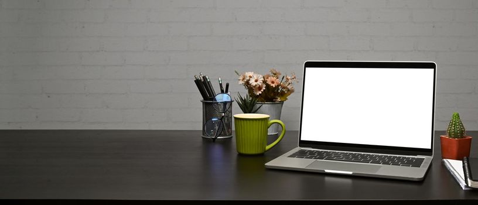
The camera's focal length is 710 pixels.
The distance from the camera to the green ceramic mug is 1.53 m.
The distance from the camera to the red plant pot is 1.46 m.
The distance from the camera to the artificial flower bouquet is 1.84 m.
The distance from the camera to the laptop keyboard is 1.44 m.
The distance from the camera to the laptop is 1.53 m.
